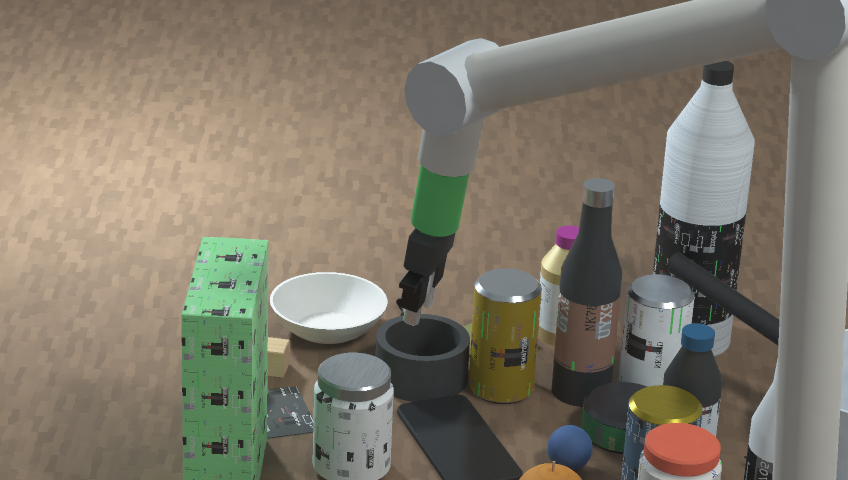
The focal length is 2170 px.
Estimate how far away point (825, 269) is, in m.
1.553
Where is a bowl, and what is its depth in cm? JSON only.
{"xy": [328, 306], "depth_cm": 230.2}
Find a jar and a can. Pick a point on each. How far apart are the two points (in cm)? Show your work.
Jar: pixel (352, 418), depth ≈ 197.4 cm
Can: pixel (504, 335), depth ≈ 211.5 cm
Offset in the image plane ≈ 15.9 cm
Depth offset = 211.5 - 197.4 = 14.1 cm
Distance = √(offset in the image plane² + depth offset²) = √(15.9² + 14.1²) = 21.3 cm
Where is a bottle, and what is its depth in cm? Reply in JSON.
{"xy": [707, 192], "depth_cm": 216.4}
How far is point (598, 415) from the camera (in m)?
2.079
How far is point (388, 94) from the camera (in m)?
2.827
